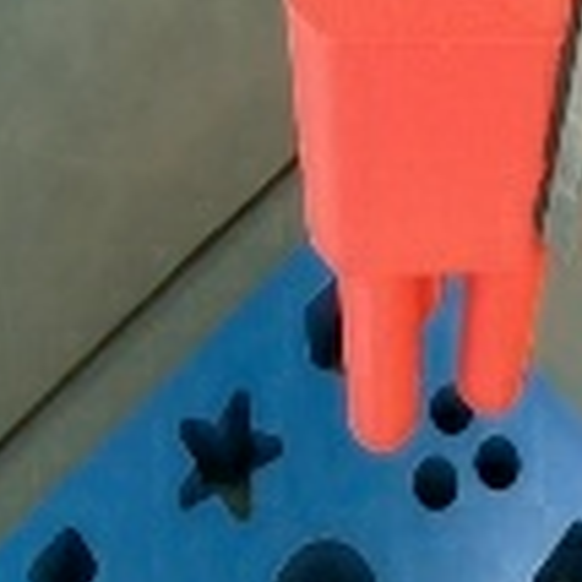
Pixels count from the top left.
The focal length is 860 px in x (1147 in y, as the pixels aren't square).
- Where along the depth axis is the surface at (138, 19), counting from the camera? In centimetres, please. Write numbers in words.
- Forty-five centimetres
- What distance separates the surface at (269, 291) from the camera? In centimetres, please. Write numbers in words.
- Forty centimetres
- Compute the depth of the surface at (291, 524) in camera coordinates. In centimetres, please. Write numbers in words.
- Thirty-five centimetres
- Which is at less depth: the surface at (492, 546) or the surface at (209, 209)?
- The surface at (492, 546)
